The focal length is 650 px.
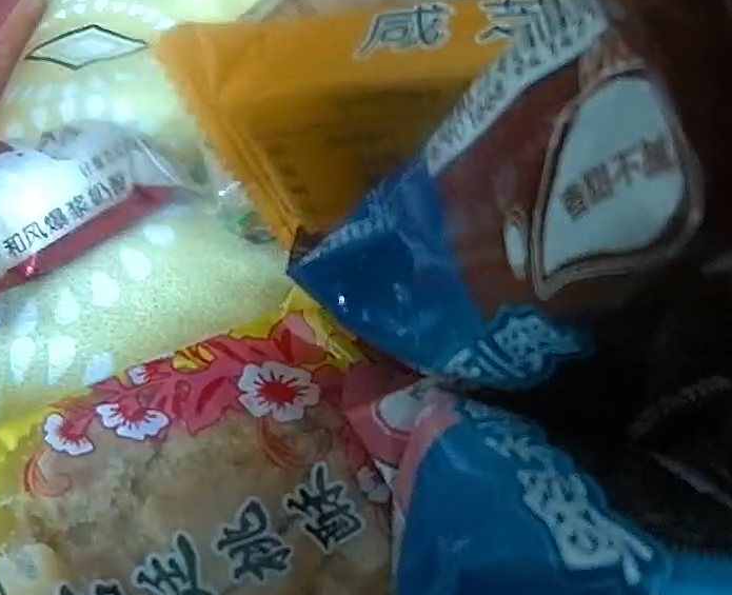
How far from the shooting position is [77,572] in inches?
2.80

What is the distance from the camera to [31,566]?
0.071 metres

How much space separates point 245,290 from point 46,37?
0.579ft

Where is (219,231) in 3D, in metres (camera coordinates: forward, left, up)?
(0.148, 0.034, 0.016)

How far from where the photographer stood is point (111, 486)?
82 mm

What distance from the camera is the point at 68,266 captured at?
136 millimetres

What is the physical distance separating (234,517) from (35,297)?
79 mm

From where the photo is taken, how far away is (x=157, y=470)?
84 millimetres

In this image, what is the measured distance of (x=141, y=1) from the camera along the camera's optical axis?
25.5 cm

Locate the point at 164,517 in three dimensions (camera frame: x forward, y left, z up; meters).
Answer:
(0.079, 0.026, -0.029)

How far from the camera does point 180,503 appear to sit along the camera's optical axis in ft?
0.265

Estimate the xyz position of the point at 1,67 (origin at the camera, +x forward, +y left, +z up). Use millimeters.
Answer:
(200, 128, 90)

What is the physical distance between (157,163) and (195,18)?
12.5 cm

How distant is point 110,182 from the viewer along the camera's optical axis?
5.39 inches

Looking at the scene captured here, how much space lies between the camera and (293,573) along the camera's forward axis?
0.079 m

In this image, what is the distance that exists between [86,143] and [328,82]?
0.084m

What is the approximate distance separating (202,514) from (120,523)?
1.1 centimetres
